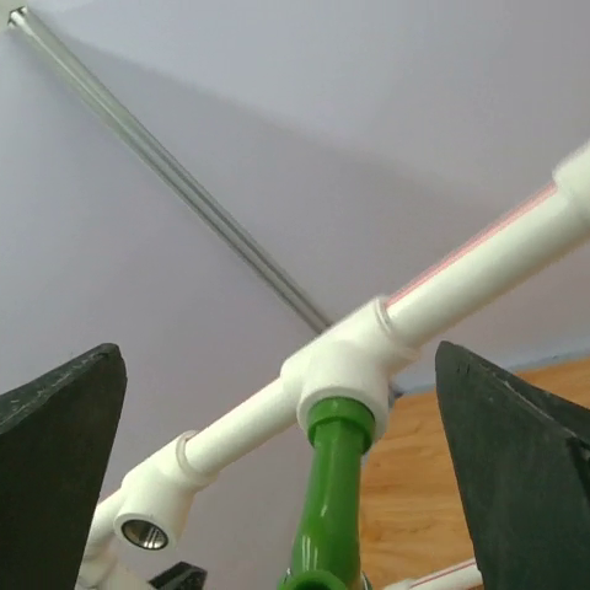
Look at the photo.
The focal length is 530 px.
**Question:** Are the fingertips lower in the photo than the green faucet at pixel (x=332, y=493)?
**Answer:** No.

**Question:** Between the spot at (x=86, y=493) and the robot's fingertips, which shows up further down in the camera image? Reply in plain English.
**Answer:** The spot at (x=86, y=493) is further down in the camera image.

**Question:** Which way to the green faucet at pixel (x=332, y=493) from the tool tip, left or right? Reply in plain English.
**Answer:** In this image, the green faucet at pixel (x=332, y=493) sits on the gripper's right.

